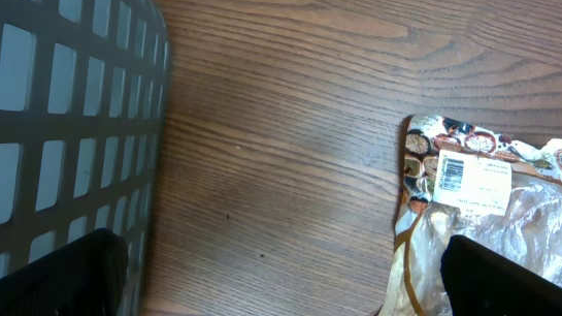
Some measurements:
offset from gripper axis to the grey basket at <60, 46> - 8.7 cm to the left and 4.4 cm up.
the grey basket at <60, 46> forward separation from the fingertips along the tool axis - 6.3 cm.
